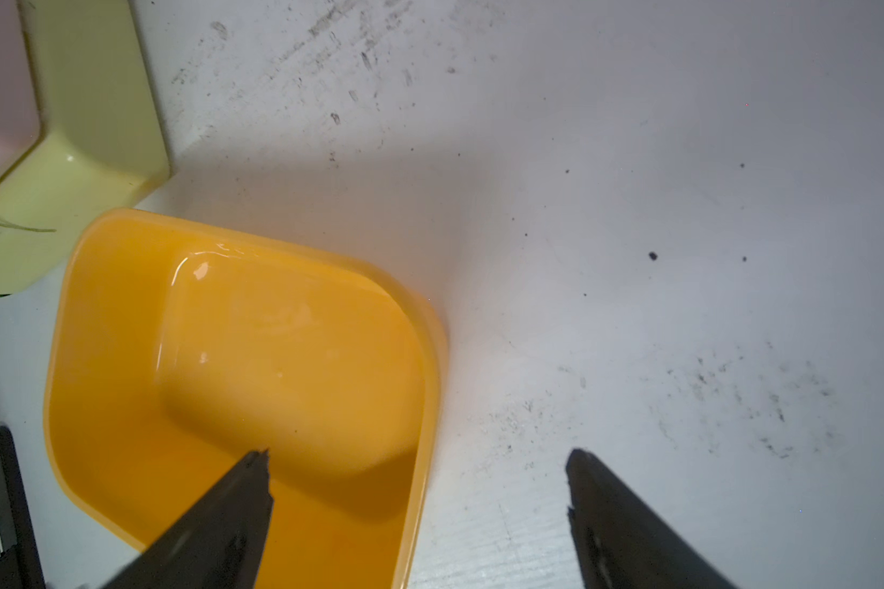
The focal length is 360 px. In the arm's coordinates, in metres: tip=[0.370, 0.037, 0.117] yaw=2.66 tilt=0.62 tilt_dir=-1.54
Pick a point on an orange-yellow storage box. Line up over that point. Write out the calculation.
Orange-yellow storage box: pixel (284, 348)
Spot straight below the gripper: (480, 378)
Error right in the picture ≈ -0.128 m
Error up in the picture ≈ 0.010 m
Picture right, in the arm's axes = (cos(yaw), sin(yaw)) = (cos(2.66), sin(2.66)) = (-0.886, 0.463)
Picture up, in the arm's axes = (-sin(yaw), cos(yaw)) = (-0.463, -0.886)
Move = error right × picture right + error up × picture up = -0.128 × (-0.886, 0.463) + 0.010 × (-0.463, -0.886) = (0.109, -0.068) m
Goal = tip + move = (0.370, 0.037) + (0.109, -0.068) = (0.479, -0.031) m
Length of the move = √(0.109² + (-0.068)²) = 0.128 m
Lined up before moving (within 0.02 m)? 0.128 ≥ 0.02, so no
